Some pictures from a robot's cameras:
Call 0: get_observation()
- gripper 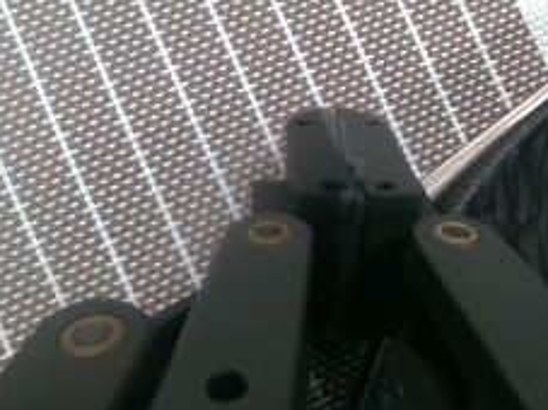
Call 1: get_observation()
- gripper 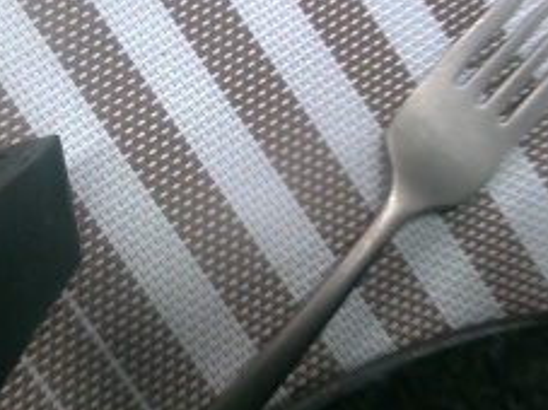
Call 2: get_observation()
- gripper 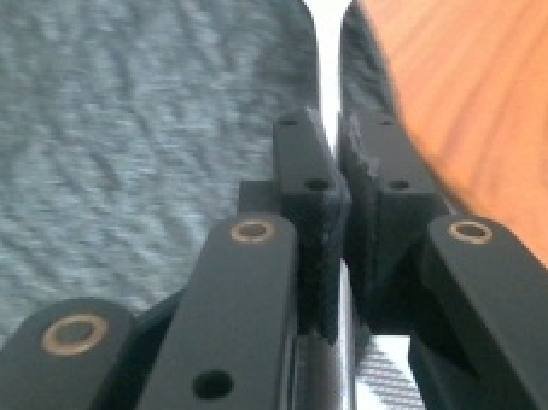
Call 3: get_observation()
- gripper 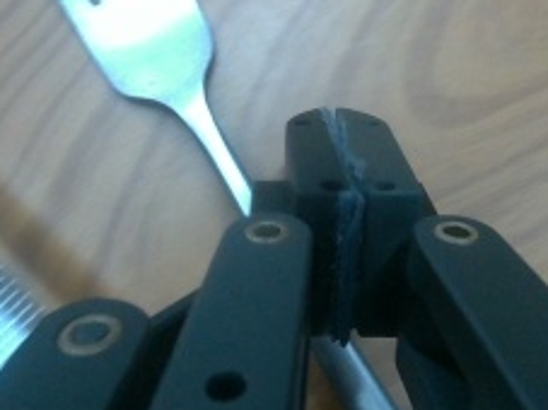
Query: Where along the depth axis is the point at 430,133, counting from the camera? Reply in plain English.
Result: It's 0.111 m away.
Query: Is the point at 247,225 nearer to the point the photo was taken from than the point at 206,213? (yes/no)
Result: yes
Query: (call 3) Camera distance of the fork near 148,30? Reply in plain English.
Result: The depth is 0.107 m.
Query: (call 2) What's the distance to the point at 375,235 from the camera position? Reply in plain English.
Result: The camera is 0.085 m from the point at 375,235.
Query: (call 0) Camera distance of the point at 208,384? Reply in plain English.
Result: I'd estimate 0.055 m.
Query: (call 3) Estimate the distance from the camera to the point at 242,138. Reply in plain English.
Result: Roughly 0.108 m.
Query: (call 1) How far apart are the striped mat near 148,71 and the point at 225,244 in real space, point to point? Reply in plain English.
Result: Roughly 0.037 m in a straight line.
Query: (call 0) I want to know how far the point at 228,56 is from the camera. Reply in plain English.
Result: I'd estimate 0.110 m.
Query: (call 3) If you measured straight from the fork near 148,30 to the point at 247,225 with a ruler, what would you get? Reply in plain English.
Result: That's roughly 0.052 m.
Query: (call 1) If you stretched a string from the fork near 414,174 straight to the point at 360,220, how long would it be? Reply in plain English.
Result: About 0.014 m apart.
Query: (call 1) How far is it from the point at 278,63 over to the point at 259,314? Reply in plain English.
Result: 0.050 m or so.
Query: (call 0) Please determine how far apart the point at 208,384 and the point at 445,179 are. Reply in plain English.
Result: The distance is about 0.075 m.
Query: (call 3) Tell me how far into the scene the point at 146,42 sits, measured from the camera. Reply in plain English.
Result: 0.107 m from the camera.
